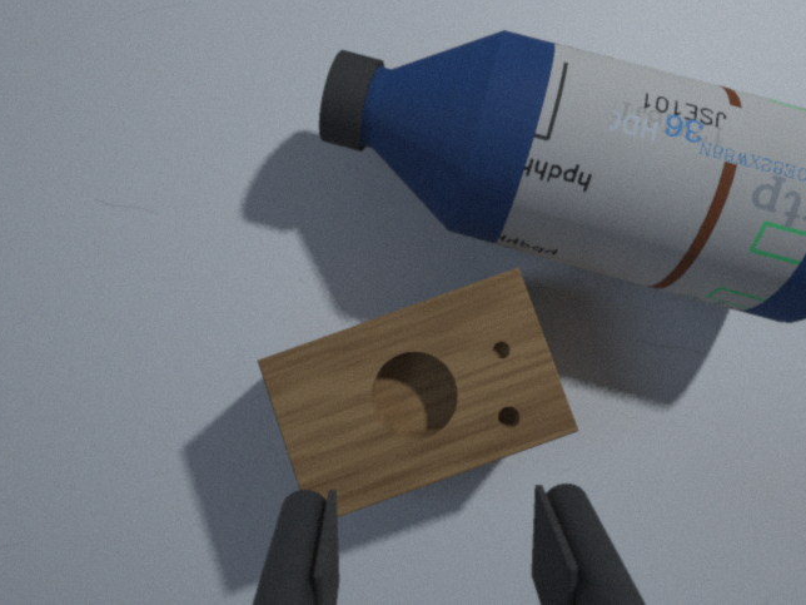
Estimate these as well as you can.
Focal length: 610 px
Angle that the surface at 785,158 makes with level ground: 9°
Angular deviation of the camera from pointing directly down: 3°
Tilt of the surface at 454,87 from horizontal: 33°
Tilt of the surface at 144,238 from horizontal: 0°
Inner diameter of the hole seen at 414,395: 1 inch
